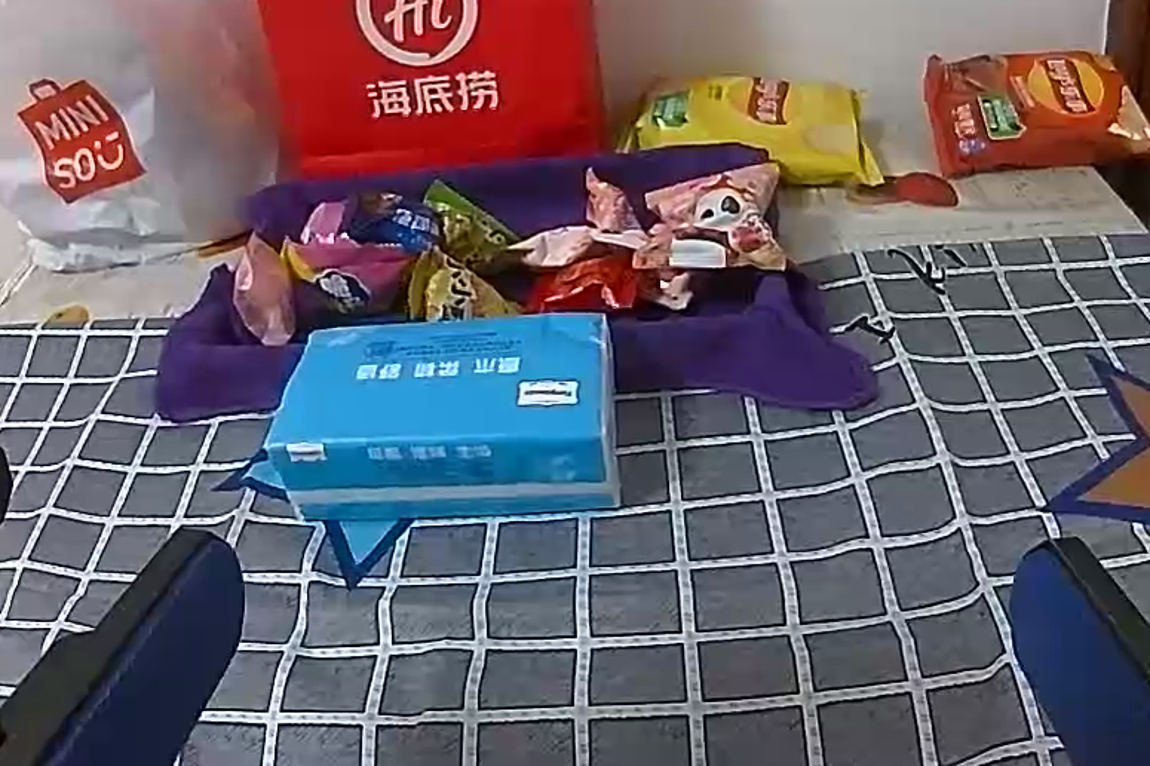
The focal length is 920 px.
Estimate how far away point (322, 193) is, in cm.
64.2
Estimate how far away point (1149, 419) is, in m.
0.416
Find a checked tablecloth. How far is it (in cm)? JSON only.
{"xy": [686, 682], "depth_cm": 33.0}
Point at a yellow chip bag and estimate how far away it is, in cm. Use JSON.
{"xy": [753, 125], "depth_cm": 65.6}
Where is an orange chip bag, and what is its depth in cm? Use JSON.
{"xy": [1035, 113], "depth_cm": 65.4}
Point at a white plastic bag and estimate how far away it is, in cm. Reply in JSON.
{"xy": [70, 58], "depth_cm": 53.7}
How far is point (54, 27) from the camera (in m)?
0.517
